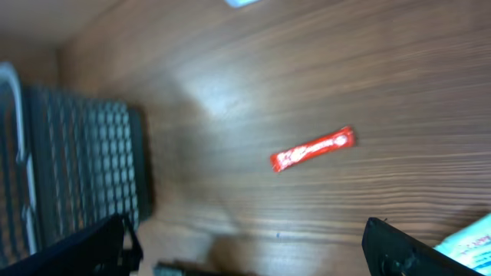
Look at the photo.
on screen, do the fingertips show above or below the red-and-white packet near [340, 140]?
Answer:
below
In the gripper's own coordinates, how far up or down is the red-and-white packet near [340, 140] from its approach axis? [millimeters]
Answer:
down: 113
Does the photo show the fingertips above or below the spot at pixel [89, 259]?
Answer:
above
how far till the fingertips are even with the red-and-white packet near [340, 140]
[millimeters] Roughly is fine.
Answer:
318
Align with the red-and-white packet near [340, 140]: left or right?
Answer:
right
